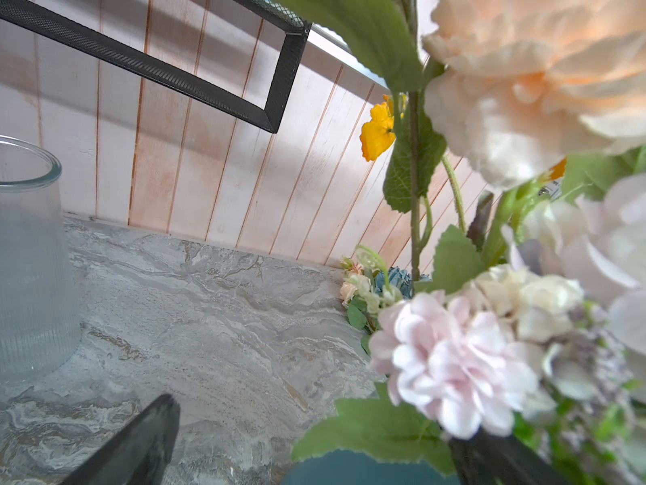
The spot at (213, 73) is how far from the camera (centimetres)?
41.6 centimetres
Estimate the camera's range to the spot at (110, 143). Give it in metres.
0.419 metres
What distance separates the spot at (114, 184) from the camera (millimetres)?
449 millimetres
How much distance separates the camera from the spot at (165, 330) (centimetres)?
34.8 centimetres
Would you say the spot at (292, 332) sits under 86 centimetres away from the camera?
yes
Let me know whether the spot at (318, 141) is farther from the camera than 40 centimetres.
yes
